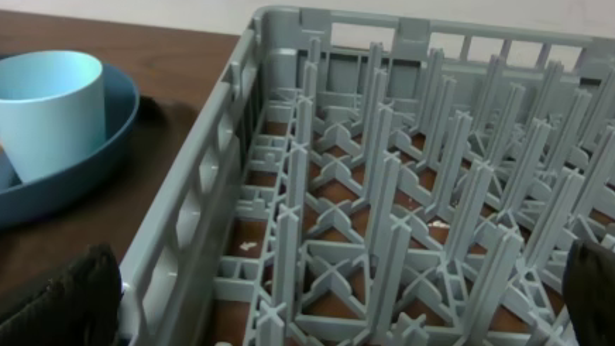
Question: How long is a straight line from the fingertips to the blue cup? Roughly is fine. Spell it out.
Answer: two hundred sixty-one millimetres

